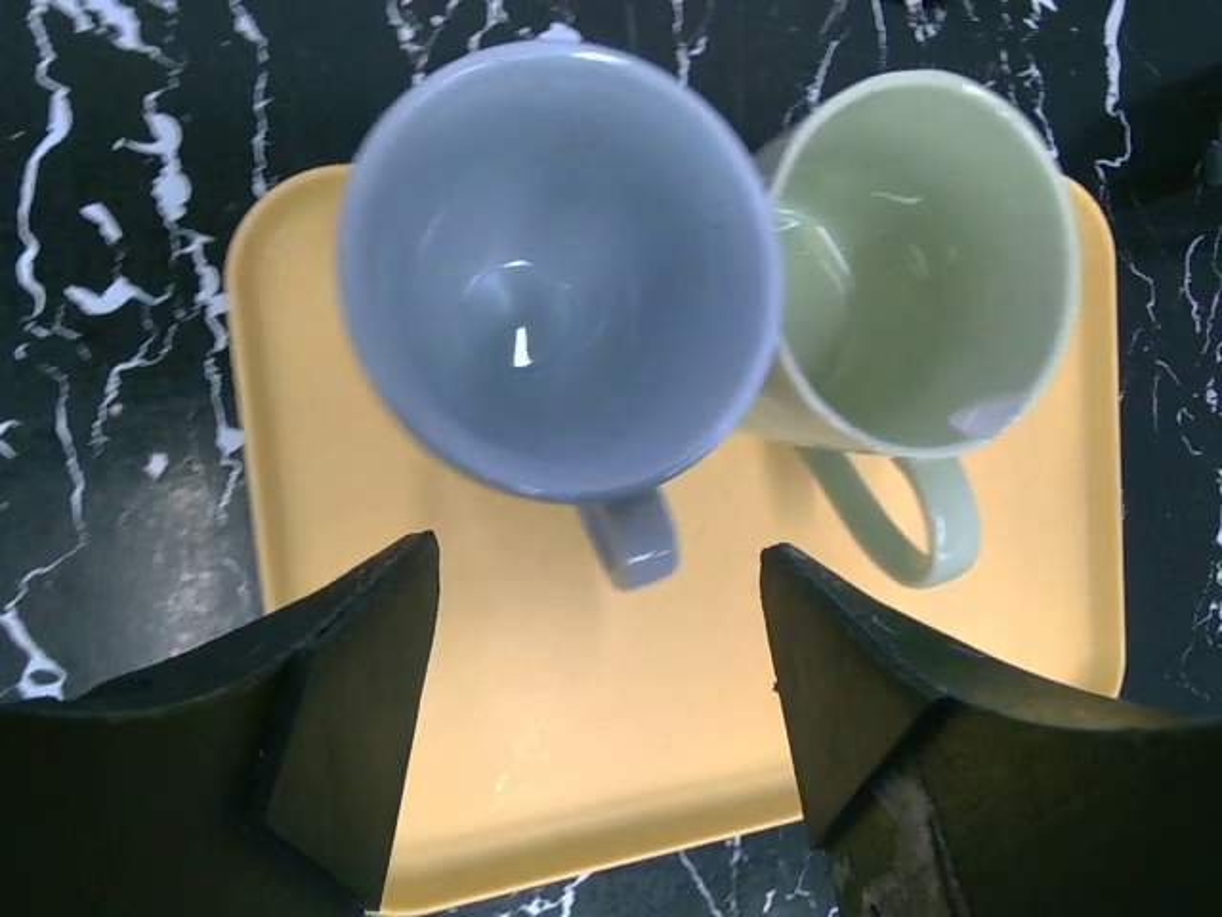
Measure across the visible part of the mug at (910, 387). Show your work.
True size ~ 12.9 cm
Endpoints: (902, 583), (924, 71)
Size in pixels = sqrt((924 - 902)**2 + (583 - 71)**2) = 512 px
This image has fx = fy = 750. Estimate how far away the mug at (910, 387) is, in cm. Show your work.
Depth = focal length * true size / size in pixels = 750 * 12.9 / 512 = 18.9 cm
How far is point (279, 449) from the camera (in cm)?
21.4
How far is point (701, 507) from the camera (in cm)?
25.2
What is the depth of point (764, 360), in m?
0.151
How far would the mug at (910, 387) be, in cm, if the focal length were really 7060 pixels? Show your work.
Depth = focal length * true size / size in pixels = 7060 * 12.9 / 512 = 177.9 cm
